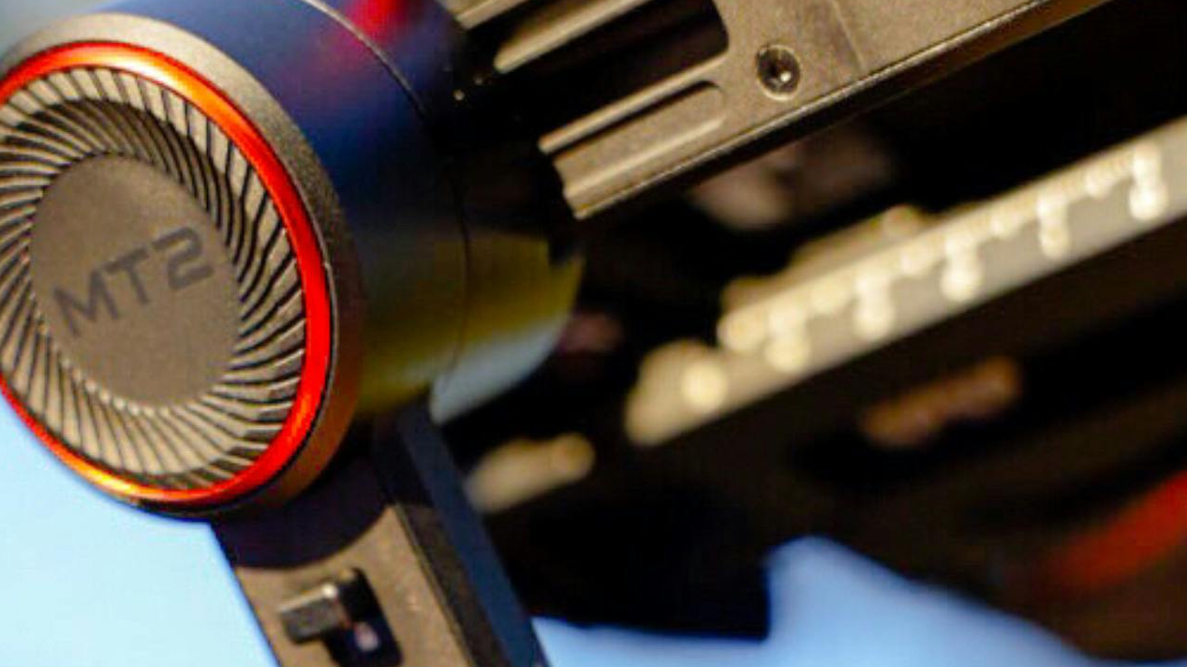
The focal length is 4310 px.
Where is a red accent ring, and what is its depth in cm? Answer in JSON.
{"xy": [281, 212], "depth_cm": 38.7}
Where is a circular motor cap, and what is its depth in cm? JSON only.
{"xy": [140, 273], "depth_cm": 40.0}
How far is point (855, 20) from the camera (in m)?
0.381
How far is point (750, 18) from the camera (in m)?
0.386
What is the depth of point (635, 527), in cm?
47.4
